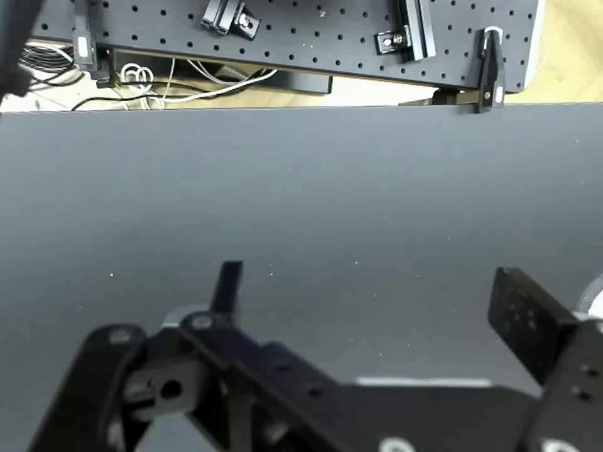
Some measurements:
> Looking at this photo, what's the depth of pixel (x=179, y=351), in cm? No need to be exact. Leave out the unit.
11
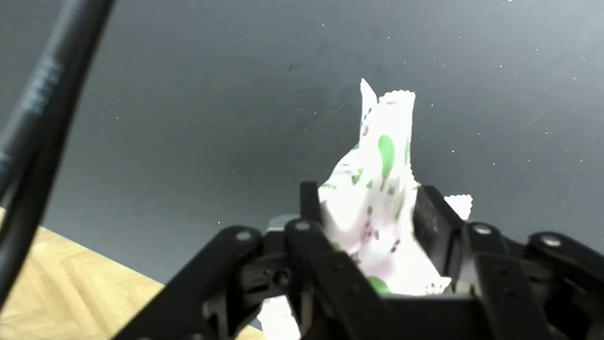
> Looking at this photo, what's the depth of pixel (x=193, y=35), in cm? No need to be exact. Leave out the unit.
40
